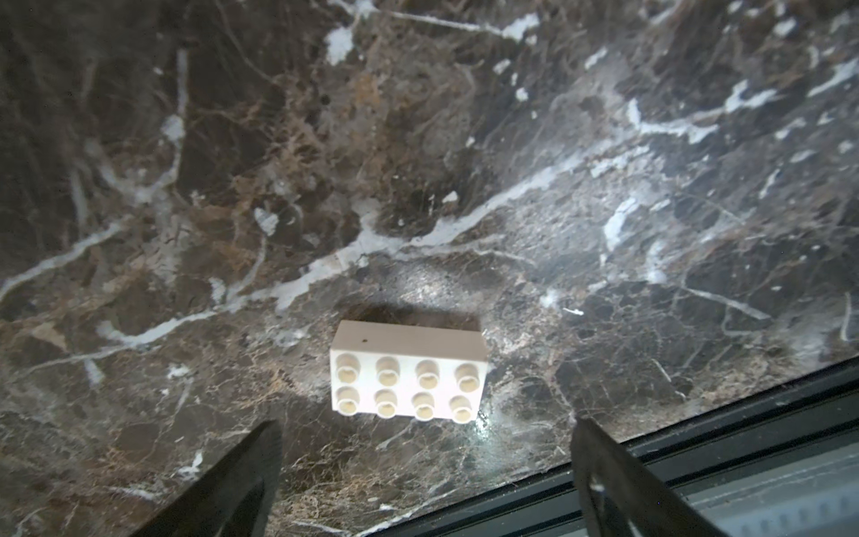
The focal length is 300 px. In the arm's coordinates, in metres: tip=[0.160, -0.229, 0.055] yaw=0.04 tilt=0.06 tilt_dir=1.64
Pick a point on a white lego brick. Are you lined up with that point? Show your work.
White lego brick: at (401, 370)
Where the gripper would land: (426, 373)
Offset right in the picture ≈ -0.010 m
Offset up in the picture ≈ 0.001 m
Picture right, in the arm's axes = (cos(yaw), sin(yaw)) = (cos(0.04), sin(0.04)) = (0.999, 0.040)
Picture up, in the arm's axes = (-sin(yaw), cos(yaw)) = (-0.040, 0.999)
Move = offset right × picture right + offset up × picture up = -0.010 × (0.999, 0.040) + 0.001 × (-0.040, 0.999) = (-0.010, 0.001) m
New position = tip + move = (0.160, -0.229) + (-0.010, 0.001) = (0.150, -0.228) m
Distance to move = √((-0.010)² + 0.001²) = 0.010 m
Lined up (within 0.02 m)? 0.010 < 0.02, so yes
